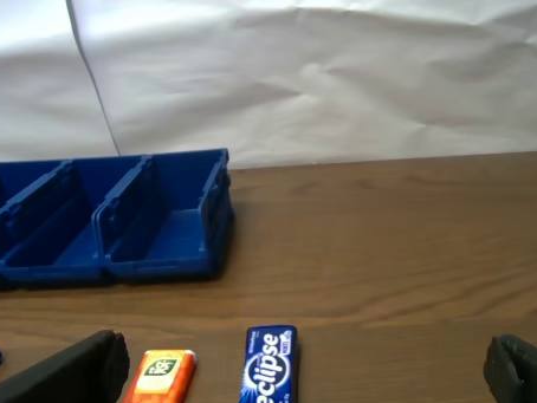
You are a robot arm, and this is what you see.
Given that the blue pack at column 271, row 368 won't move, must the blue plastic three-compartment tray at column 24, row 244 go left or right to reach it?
right
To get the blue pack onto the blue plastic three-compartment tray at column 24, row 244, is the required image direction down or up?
up
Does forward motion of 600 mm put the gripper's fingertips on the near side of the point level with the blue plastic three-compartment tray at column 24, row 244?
Nope
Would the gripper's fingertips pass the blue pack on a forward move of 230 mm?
Yep
